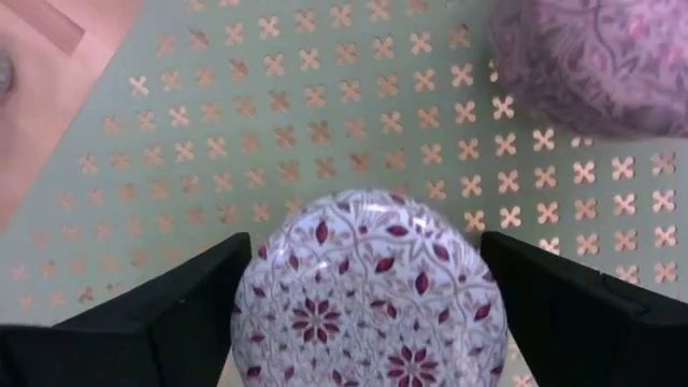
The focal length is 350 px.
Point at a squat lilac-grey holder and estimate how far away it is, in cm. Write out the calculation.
Pixel: (371, 296)
Edge pixels: (238, 288), (498, 288)
Span in the image = 498 - 238 = 260 px
Actual span ≈ 5.6 cm
Distance = focal length * actual span / span in the image = 350 * 5.6 / 260 = 7.5 cm
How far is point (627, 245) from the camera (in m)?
0.10
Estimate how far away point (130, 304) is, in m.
0.06
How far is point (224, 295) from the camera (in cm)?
8.4
